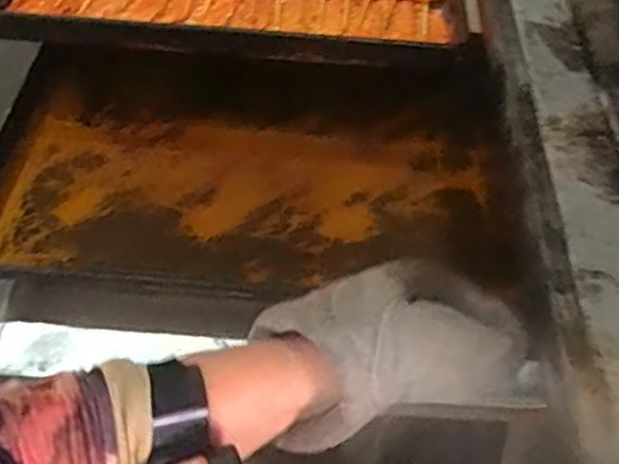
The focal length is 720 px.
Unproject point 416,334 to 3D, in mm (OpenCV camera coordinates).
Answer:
(61, 57, 420)

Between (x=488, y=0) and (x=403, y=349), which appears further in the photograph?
(x=488, y=0)

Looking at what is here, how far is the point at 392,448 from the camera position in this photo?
1.196 meters

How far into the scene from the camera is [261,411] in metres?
0.434

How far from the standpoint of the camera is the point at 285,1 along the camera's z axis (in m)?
0.949

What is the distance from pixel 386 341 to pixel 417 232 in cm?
38.4

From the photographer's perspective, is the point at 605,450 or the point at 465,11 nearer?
the point at 605,450

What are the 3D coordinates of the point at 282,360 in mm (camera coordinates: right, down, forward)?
(-15, 73, 435)

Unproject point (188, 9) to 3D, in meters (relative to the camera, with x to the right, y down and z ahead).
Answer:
(-0.160, -0.295, 0.921)

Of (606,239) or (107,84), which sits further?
(107,84)

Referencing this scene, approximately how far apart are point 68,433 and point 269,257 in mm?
389

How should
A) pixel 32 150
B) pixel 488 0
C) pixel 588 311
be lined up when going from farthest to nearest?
pixel 32 150, pixel 488 0, pixel 588 311

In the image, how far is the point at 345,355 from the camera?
397 mm

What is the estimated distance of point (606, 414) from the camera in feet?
1.506

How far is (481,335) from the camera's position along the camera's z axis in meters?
0.429

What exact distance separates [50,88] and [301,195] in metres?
0.341

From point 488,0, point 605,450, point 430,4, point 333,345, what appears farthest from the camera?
point 430,4

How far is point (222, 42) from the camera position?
0.826 metres

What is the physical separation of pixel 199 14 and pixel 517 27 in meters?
0.427

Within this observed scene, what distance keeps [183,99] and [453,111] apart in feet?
1.083

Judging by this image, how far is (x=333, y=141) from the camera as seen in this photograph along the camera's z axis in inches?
33.79

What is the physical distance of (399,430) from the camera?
119.5 centimetres

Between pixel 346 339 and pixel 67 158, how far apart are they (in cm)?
54.8
